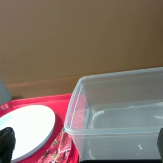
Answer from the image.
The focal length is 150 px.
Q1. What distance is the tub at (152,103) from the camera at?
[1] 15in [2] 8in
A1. 1

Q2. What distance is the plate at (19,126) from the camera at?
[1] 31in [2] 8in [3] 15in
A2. 3

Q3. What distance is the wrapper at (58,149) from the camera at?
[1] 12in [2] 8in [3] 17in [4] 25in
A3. 1

